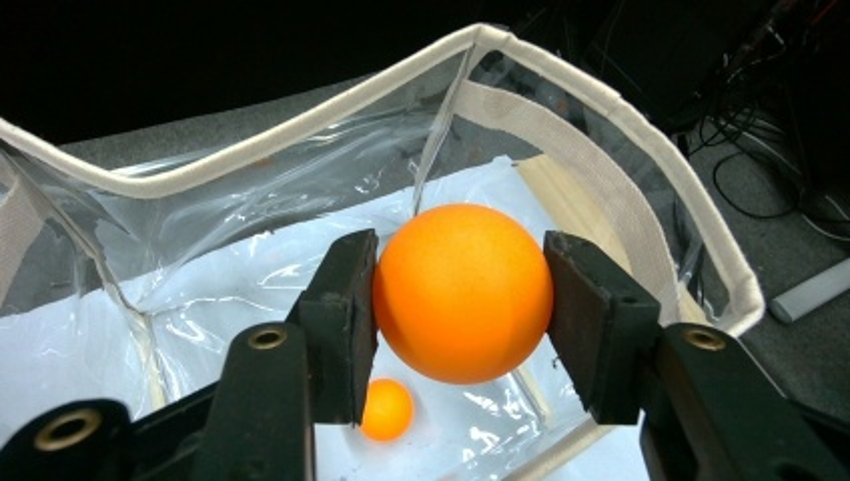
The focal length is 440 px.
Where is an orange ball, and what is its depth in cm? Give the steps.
Pixel: (387, 413)
Edge pixels: (384, 439), (394, 382)
Apparent span = √((394 - 384)² + (439 - 382)²) = 58 px
Real span ≈ 3.7 cm
Distance from the camera = focal length · real span / apparent span = 440 · 3.7 / 58 = 28.1 cm
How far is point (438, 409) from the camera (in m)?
0.318
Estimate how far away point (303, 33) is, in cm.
110.9
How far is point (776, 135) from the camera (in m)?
1.523
